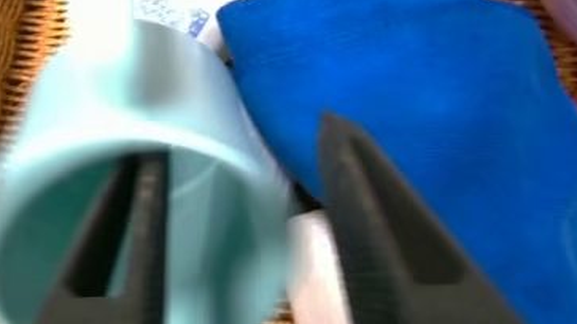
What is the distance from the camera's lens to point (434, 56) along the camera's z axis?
7.41 inches

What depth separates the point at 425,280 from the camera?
0.284 ft

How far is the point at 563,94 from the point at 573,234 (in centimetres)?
5.0

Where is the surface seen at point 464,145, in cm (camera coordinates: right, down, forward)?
(5.5, -0.5, 17.4)

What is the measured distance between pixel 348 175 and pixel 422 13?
113mm

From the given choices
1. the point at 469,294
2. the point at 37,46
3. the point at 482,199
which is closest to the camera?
the point at 469,294

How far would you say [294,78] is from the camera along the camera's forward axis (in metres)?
0.192

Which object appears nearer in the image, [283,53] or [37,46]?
[283,53]

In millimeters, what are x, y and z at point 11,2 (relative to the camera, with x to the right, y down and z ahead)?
(-142, -83, 244)

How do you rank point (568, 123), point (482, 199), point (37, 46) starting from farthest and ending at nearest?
point (37, 46) > point (568, 123) > point (482, 199)

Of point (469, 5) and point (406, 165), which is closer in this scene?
point (406, 165)

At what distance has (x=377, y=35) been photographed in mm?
193

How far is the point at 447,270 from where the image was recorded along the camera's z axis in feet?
0.287

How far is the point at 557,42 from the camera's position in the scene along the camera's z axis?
25.2cm

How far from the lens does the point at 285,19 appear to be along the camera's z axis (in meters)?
0.200

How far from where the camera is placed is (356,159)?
4.29 inches

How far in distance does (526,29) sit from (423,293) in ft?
0.486

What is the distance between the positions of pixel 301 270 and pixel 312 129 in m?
0.055

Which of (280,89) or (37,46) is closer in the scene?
(280,89)

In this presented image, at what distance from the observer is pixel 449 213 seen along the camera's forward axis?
0.166m

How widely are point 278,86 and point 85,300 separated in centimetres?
13.0

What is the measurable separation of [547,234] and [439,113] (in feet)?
0.157

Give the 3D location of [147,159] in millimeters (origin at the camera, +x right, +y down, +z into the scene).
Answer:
(-30, -1, 108)
